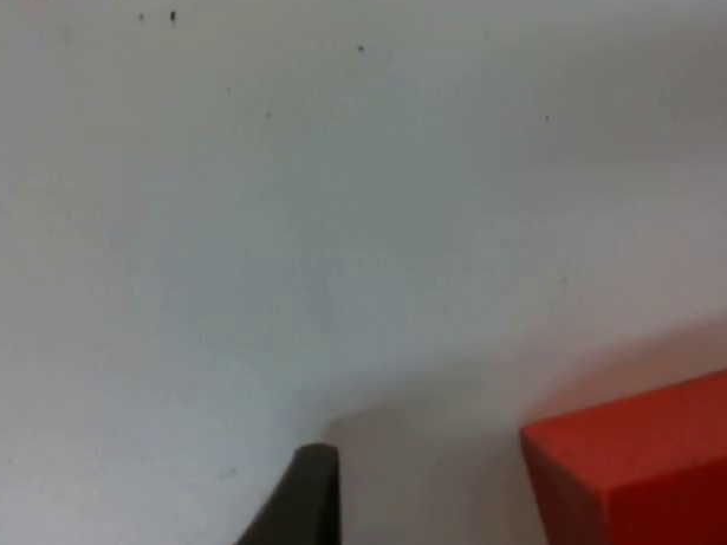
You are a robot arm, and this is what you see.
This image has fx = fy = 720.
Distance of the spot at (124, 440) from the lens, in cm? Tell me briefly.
The spot at (124, 440) sits about 12.6 cm away.

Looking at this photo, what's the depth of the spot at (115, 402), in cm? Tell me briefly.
Approximately 12.6 cm.

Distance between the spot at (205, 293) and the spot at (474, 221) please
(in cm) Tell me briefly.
Roughly 5.0 cm.

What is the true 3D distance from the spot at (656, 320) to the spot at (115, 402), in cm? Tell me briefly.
Roughly 9.6 cm in a straight line.

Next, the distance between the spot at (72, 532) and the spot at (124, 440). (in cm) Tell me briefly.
Roughly 1.8 cm.

